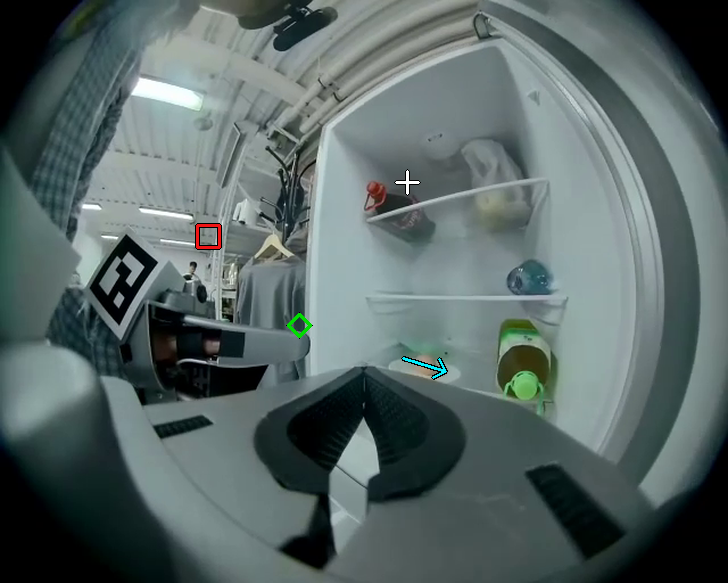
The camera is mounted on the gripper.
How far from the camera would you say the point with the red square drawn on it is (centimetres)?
293.6 cm
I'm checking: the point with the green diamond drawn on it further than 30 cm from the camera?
yes
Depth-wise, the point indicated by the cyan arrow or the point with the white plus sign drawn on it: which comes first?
the point indicated by the cyan arrow
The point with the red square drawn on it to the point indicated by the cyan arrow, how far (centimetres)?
463.6 cm
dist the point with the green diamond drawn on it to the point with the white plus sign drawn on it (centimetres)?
61.8 cm
